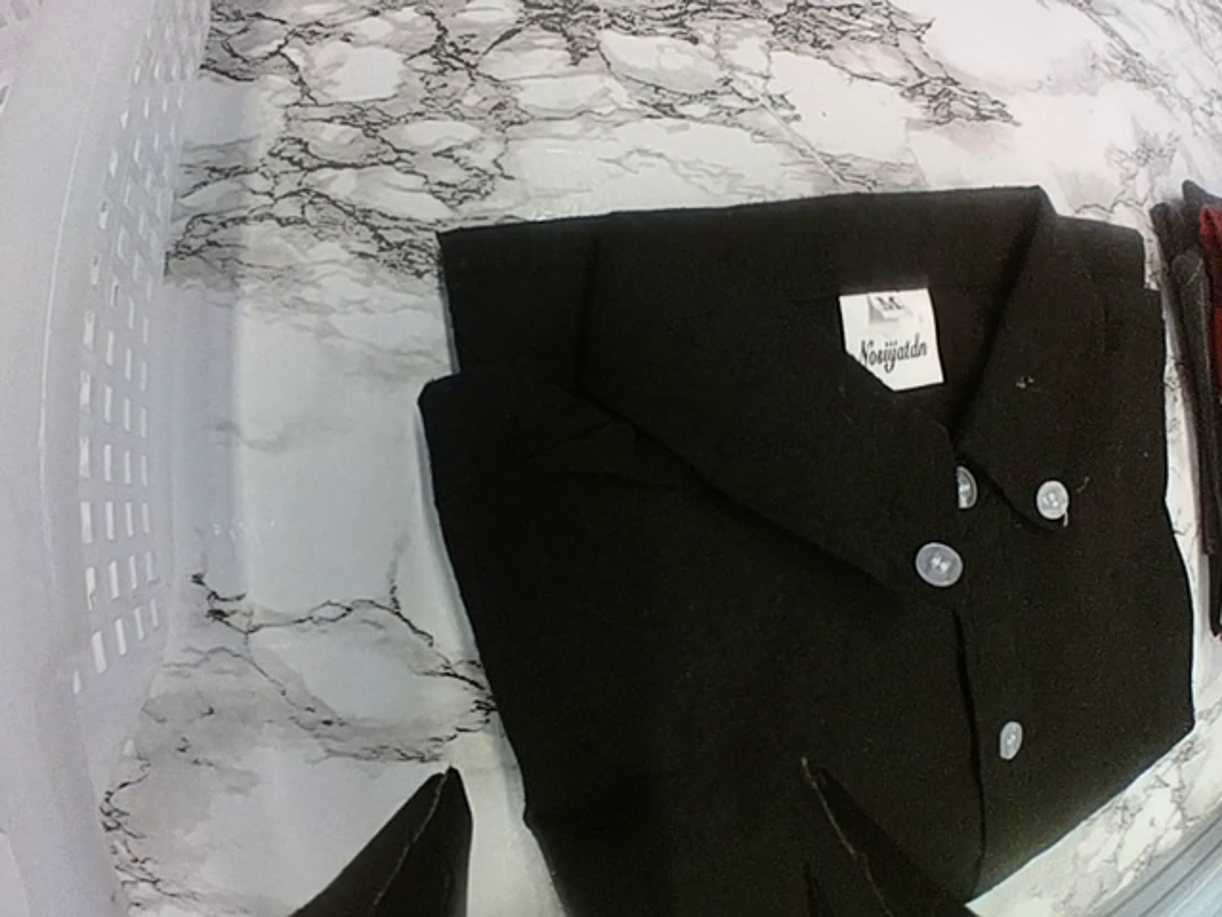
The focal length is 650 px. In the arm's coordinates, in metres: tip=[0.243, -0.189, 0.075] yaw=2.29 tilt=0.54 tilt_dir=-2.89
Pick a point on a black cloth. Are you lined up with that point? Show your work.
Black cloth: pixel (690, 505)
Where the gripper would land: (580, 723)
Error right in the picture: about 0.024 m
Error up in the picture: about 0.048 m
Picture right, in the arm's axes = (cos(yaw), sin(yaw)) = (cos(2.29), sin(2.29)) = (-0.659, 0.752)
Picture up, in the arm's axes = (-sin(yaw), cos(yaw)) = (-0.752, -0.659)
Move = error right * picture right + error up * picture up = 0.024 * (-0.659, 0.752) + 0.048 * (-0.752, -0.659) = (-0.052, -0.014) m
Target = tip + move = (0.243, -0.189) + (-0.052, -0.014) = (0.191, -0.203) m
Length of the move = sqrt((-0.052)^2 + (-0.014)^2) = 0.054 m
Lined up (within 0.02 m)? 0.054 >= 0.02, so no
